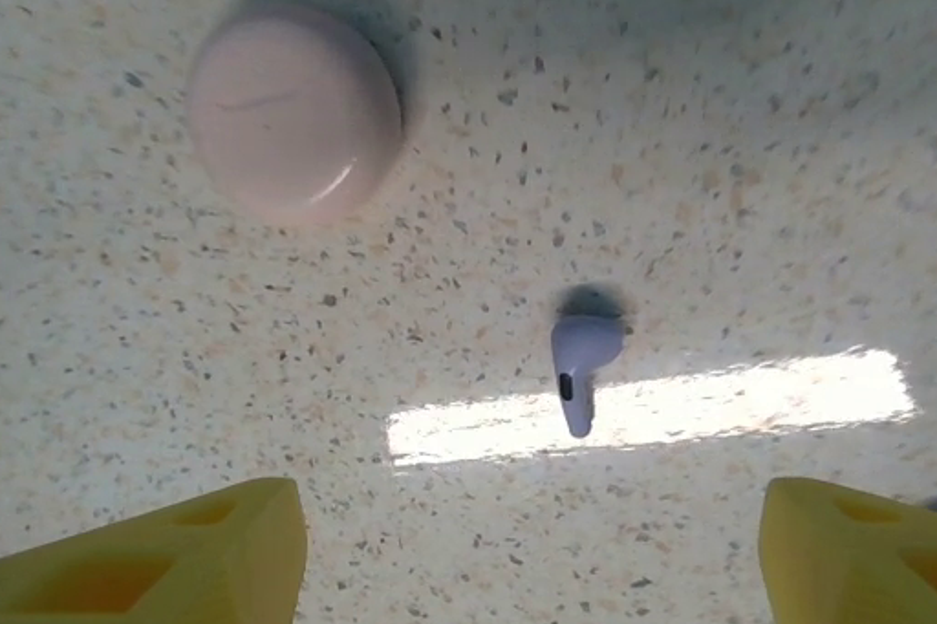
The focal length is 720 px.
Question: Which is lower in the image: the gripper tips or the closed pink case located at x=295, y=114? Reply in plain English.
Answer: The gripper tips are lower in the image.

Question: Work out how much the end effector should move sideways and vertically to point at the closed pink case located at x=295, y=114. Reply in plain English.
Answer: 0.049 metres to the left and 0.031 metres up should do it.

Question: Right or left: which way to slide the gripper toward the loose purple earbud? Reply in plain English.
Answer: It's right for the loose purple earbud.

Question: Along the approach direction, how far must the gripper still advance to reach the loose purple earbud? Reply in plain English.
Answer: 0.068 metres or so.

